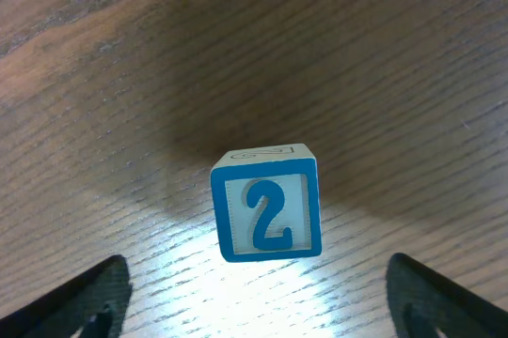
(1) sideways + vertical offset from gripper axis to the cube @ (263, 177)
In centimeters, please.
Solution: Right 0.3 cm and up 3.4 cm
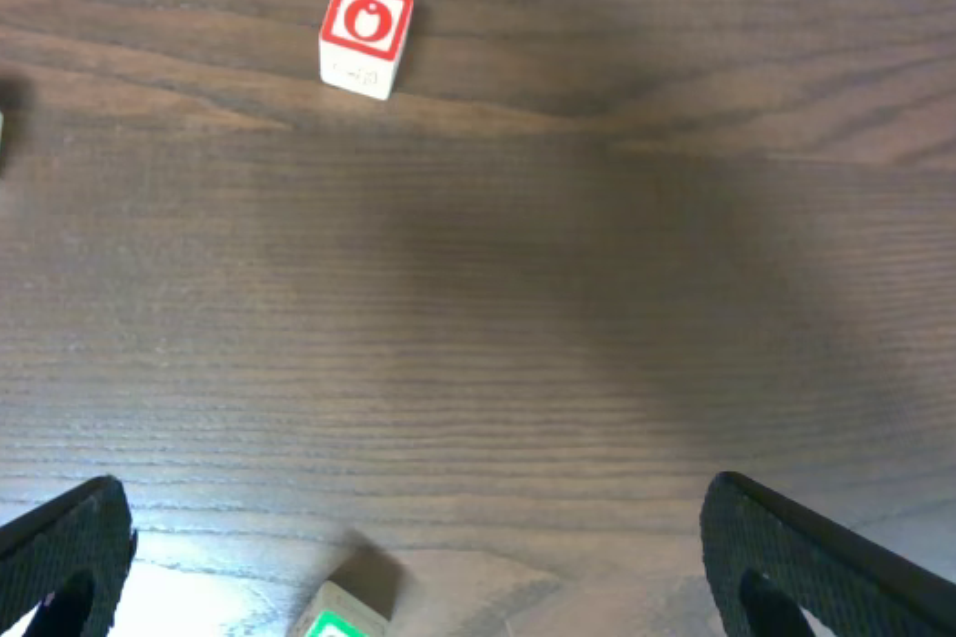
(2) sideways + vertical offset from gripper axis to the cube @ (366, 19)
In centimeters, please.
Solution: Left 1.7 cm and up 7.8 cm
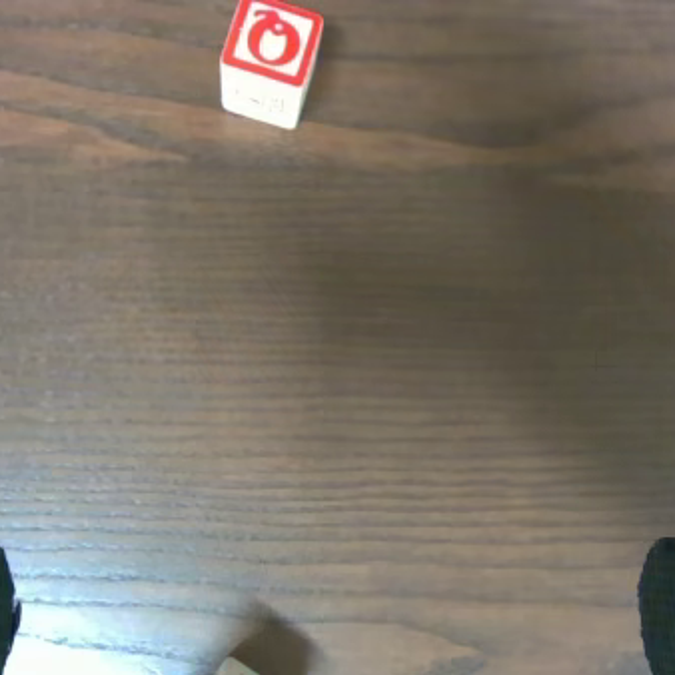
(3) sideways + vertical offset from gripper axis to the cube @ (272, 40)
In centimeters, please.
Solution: Left 1.7 cm and up 7.8 cm
